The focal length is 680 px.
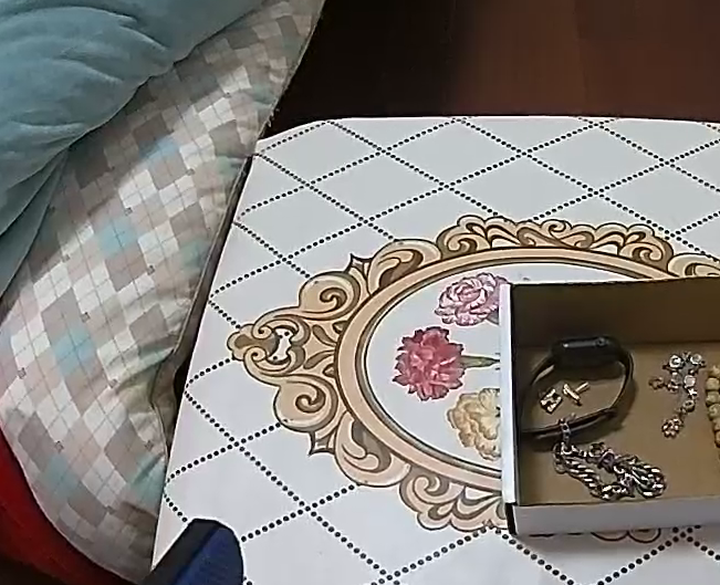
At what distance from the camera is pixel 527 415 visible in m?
0.378

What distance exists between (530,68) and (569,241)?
0.853 m

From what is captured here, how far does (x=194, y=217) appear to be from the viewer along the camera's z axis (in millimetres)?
519

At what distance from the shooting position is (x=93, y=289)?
0.463 metres

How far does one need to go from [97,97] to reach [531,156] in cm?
32.9

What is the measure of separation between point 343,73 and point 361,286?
915 mm

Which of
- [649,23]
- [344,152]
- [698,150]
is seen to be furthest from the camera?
[649,23]

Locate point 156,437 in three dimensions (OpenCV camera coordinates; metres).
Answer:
(-0.146, 0.098, 0.454)

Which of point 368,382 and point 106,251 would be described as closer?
point 368,382

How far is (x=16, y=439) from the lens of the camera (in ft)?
1.396

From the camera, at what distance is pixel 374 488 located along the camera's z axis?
14.93 inches

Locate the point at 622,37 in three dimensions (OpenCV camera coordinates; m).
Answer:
(0.487, -0.508, 1.184)

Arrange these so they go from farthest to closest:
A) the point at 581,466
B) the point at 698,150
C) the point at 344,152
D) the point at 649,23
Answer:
the point at 649,23, the point at 344,152, the point at 698,150, the point at 581,466

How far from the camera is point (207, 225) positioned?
0.525 metres

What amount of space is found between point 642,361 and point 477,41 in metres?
1.020

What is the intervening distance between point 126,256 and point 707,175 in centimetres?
42.9

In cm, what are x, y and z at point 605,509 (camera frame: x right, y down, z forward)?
(11.1, 10.1, 28.7)

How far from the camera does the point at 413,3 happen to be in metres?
1.352

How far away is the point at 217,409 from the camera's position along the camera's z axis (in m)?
0.428

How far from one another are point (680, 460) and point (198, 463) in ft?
0.954

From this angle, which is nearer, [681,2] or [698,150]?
[698,150]

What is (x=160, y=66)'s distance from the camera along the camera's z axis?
532 millimetres

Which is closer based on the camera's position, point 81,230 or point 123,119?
point 81,230
